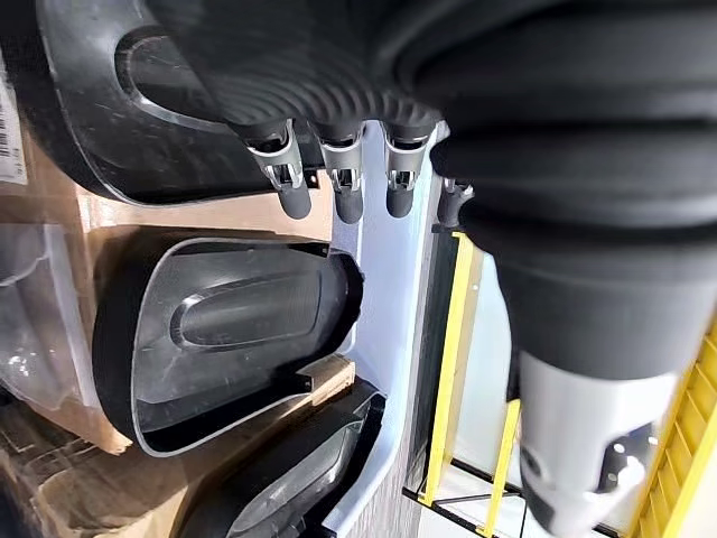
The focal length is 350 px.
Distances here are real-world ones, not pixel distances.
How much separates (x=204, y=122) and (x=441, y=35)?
10.03 inches

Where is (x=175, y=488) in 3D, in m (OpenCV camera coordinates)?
(-0.137, 0.143, 0.252)

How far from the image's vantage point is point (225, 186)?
0.26 meters

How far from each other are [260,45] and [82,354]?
0.841ft

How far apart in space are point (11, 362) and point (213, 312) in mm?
135

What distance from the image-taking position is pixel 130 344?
0.649 ft

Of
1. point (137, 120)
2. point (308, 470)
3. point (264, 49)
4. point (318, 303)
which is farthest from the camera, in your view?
point (318, 303)

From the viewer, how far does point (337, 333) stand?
1.503ft

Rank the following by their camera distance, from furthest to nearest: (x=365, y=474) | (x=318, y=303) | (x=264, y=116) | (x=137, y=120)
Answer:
(x=365, y=474), (x=318, y=303), (x=137, y=120), (x=264, y=116)

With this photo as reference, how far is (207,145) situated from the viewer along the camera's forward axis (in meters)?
0.26

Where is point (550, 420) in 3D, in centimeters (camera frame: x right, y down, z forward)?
(3.4, 2.4, 6.4)

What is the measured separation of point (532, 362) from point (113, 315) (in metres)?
0.23

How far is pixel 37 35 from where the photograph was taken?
0.457ft

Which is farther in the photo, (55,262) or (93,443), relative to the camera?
(93,443)

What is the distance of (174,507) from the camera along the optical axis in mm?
249

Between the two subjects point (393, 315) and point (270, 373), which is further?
point (393, 315)

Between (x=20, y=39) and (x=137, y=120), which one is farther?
(x=137, y=120)

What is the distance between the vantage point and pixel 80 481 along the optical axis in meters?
0.25

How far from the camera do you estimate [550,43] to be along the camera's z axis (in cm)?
4.3

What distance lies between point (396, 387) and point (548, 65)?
502 millimetres

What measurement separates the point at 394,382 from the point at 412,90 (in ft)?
1.58

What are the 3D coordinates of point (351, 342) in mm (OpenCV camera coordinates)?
(-23, 81, 527)

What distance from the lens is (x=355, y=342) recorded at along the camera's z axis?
0.53 meters
